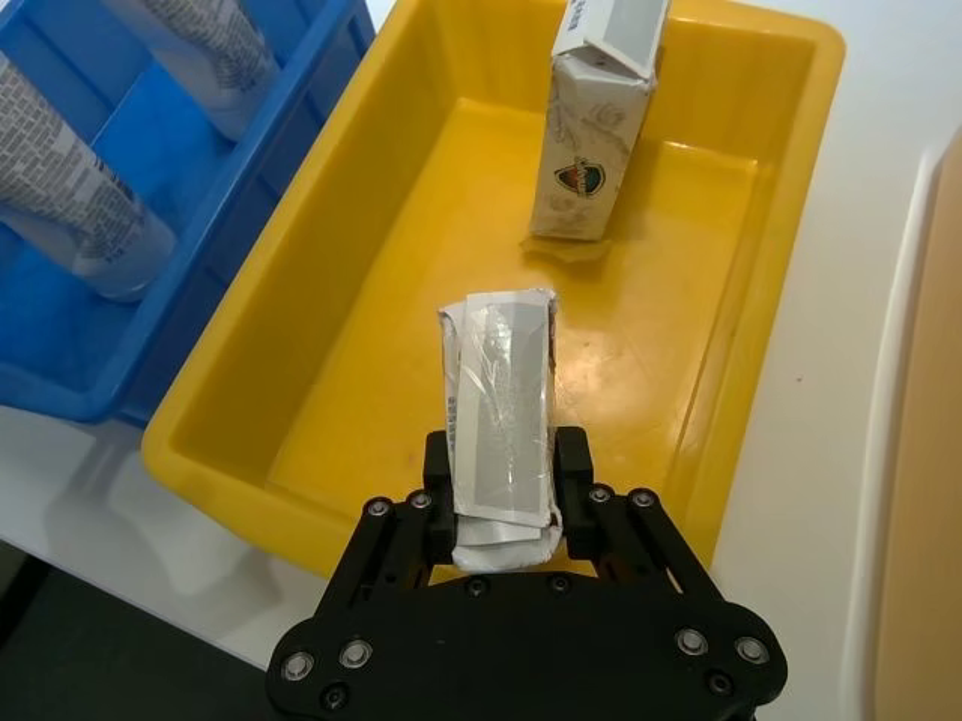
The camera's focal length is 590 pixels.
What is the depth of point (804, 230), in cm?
26.8
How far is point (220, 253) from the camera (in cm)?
23.9
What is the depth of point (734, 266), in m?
0.251
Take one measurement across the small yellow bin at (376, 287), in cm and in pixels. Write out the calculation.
Actual span ≈ 17.7 cm
Edge pixels: (271, 220), (765, 349)
Span in pixels = √((765 − 271)² + (349 − 220)²) = 511 px
